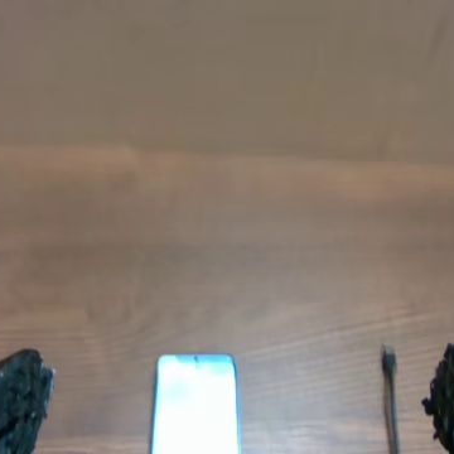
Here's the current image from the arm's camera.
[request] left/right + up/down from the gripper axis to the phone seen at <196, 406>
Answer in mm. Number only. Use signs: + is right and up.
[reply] -45, -233
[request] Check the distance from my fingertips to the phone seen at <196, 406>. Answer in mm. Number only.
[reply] 302
